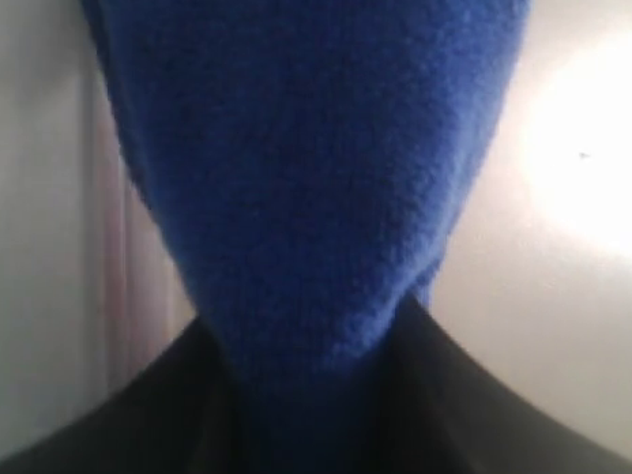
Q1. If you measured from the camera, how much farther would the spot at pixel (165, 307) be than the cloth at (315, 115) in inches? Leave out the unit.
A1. 2.5

